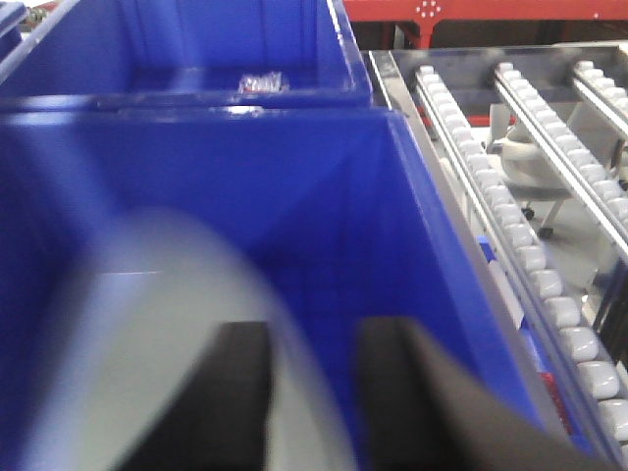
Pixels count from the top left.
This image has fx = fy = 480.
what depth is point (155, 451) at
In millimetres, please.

I'd say 71mm.

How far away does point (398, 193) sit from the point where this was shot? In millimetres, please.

I'd estimate 367mm.

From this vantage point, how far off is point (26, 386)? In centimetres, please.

It's roughly 39.0cm from the lens.

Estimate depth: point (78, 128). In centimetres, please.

39.4cm, roughly.

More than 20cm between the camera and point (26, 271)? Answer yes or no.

Yes.

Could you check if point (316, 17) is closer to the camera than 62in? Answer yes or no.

Yes.

